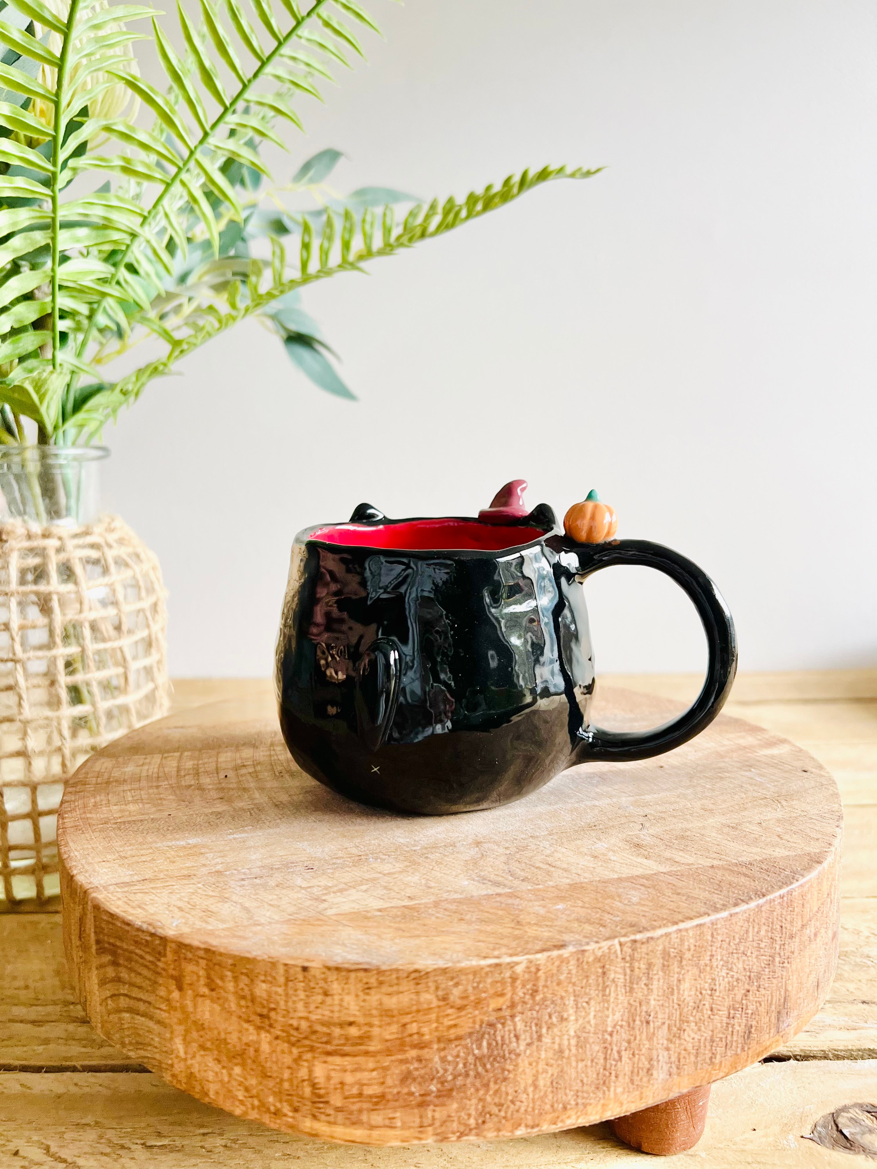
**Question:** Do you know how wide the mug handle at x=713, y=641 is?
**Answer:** Approx. 5.3 centimetres.

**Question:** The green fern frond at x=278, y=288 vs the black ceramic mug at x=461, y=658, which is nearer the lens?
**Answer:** The black ceramic mug.

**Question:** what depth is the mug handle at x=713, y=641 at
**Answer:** Approx. 36.6 centimetres.

